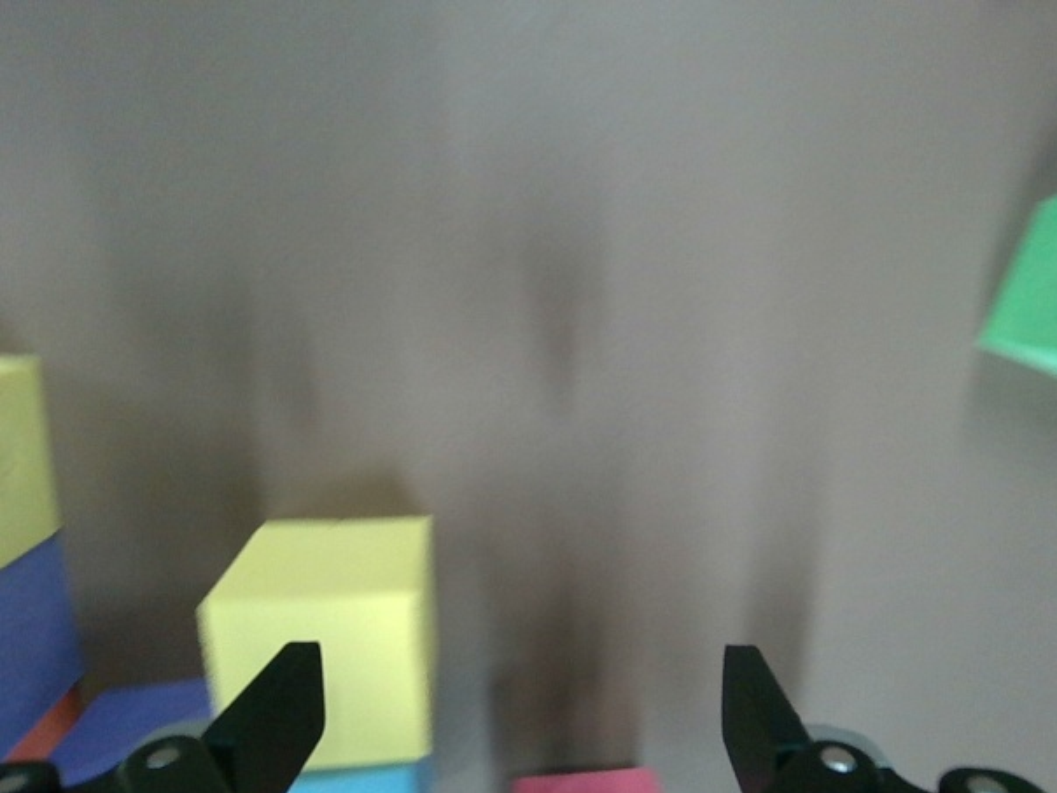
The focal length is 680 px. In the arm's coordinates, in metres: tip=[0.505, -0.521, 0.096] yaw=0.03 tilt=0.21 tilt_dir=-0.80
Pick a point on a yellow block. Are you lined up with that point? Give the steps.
Yellow block: pixel (28, 508)
Going straight down, the gripper lands at: (500, 526)
Error right in the image ~ -0.157 m
Error up in the image ~ 0.024 m
Image right, in the arm's axes = (cos(yaw), sin(yaw)) = (cos(0.03), sin(0.03)) = (1.000, 0.030)
Image up, in the arm's axes = (-sin(yaw), cos(yaw)) = (-0.030, 1.000)
Move = error right * image right + error up * image up = -0.157 * (1.000, 0.030) + 0.024 * (-0.030, 1.000) = (-0.158, 0.019) m
New position = tip + move = (0.505, -0.521) + (-0.158, 0.019) = (0.347, -0.502) m
Length of the move = sqrt((-0.158)**2 + 0.019**2) = 0.159 m
Lined up (within 0.02 m)? 0.159 >= 0.02, so no
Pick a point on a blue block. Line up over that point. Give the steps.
Blue block: pixel (41, 655)
Going straight down, the gripper lands at: (500, 526)
Error right in the image ~ -0.161 m
Error up in the image ~ -0.027 m
Image right, in the arm's axes = (cos(yaw), sin(yaw)) = (cos(0.03), sin(0.03)) = (1.000, 0.030)
Image up, in the arm's axes = (-sin(yaw), cos(yaw)) = (-0.030, 1.000)
Move = error right * image right + error up * image up = -0.161 * (1.000, 0.030) + (-0.027) * (-0.030, 1.000) = (-0.160, -0.032) m
New position = tip + move = (0.505, -0.521) + (-0.160, -0.032) = (0.345, -0.553) m
Length of the move = sqrt((-0.160)**2 + (-0.032)**2) = 0.163 m
Lined up before the move (within 0.02 m)? 0.163 >= 0.02, so no
